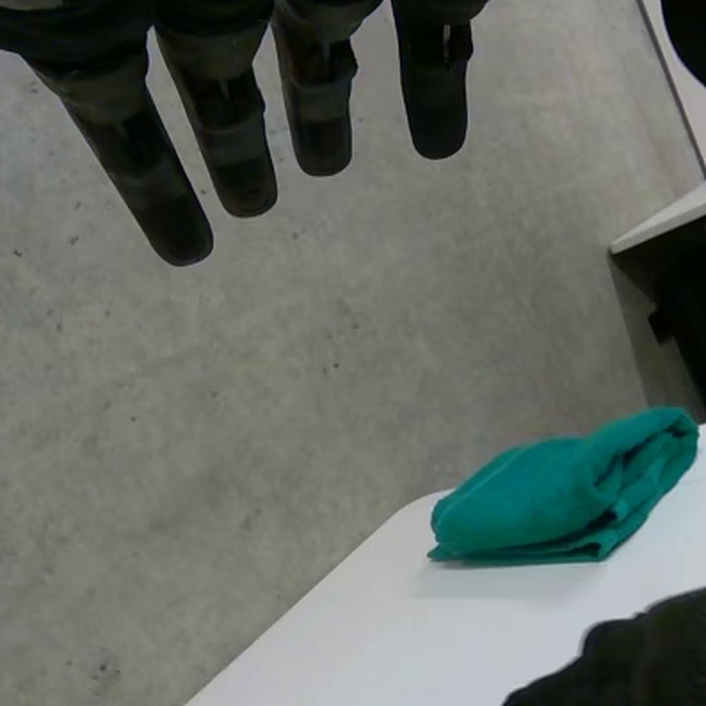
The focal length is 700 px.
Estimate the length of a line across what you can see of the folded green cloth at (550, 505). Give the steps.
Real size ≈ 23.7 cm
Opposite edges: (435, 538), (690, 466)
Size in pixels = √((690 − 435)² + (538 − 466)²) = 265 px
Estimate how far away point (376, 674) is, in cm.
53.3
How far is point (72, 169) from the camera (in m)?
0.70
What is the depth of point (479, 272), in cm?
123.0
